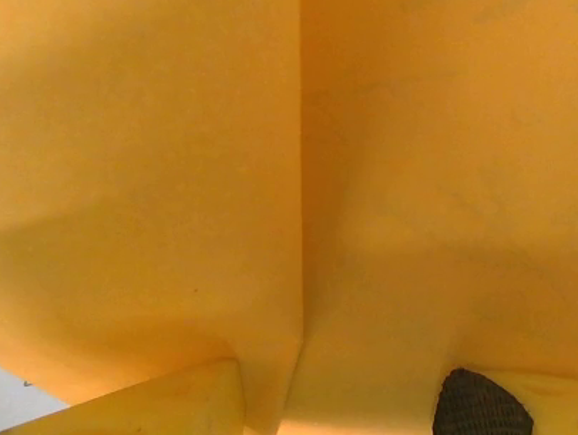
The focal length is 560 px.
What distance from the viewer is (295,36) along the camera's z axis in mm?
78

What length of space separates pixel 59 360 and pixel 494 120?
0.284 ft

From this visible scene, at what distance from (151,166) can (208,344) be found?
0.102 feet

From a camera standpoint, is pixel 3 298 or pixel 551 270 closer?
pixel 551 270

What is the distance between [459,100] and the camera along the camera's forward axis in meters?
0.074

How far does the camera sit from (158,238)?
0.093 m

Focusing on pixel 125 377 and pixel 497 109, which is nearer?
pixel 497 109

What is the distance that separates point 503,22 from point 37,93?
0.072 meters

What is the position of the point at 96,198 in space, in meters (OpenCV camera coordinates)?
(-0.031, -0.003, 0.094)

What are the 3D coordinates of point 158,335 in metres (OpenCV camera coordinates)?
(-0.022, 0.020, 0.099)

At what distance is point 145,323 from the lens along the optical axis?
0.099 m

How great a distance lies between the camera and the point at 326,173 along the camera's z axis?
8.3 centimetres

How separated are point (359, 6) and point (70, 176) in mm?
54

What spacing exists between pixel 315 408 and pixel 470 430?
0.026 metres

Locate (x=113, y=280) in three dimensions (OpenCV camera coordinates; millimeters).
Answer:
(-29, 10, 98)

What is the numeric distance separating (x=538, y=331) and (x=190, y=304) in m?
0.055

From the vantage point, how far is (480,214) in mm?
78

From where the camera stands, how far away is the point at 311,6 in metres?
0.076

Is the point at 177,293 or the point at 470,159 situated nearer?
the point at 470,159

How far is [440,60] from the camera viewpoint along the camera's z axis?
0.239 feet

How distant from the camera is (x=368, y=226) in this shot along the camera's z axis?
0.083m
